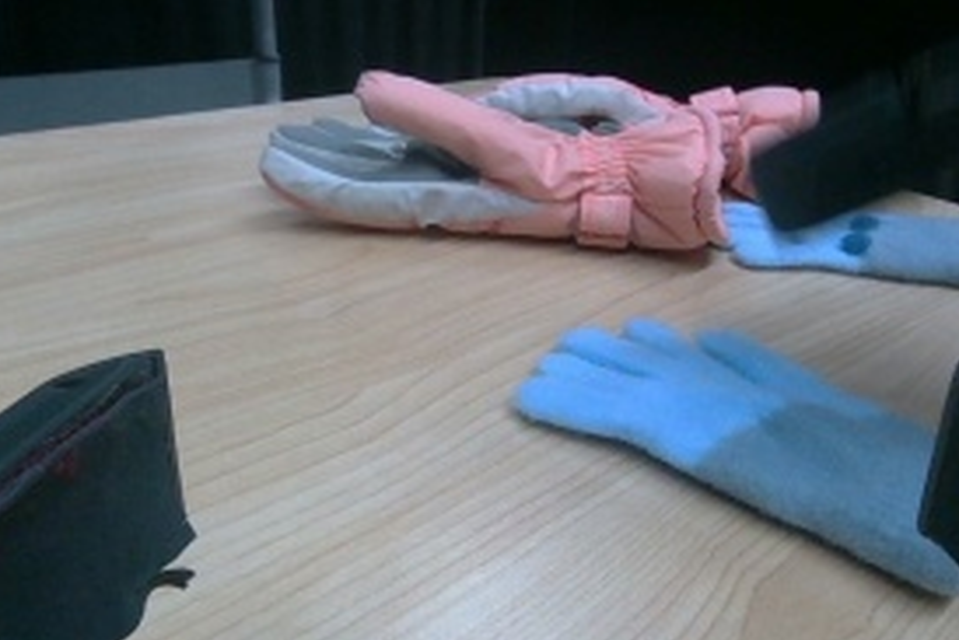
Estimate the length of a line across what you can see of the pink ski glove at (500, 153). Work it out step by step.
Physical span ≈ 19.5 cm
Endpoints: (272, 136), (722, 171)
Apparent span = √((722 - 272)² + (171 - 136)²) = 451 px
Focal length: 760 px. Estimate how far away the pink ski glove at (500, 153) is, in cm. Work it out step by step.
Distance from the camera = focal length × physical span / apparent span = 760 × 19.5 / 451 = 32.9 cm
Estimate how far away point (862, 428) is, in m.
0.208
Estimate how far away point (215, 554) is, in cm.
17.2
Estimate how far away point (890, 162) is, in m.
0.178
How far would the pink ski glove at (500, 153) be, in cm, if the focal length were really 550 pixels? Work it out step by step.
Distance from the camera = focal length × physical span / apparent span = 550 × 19.5 / 451 = 23.8 cm
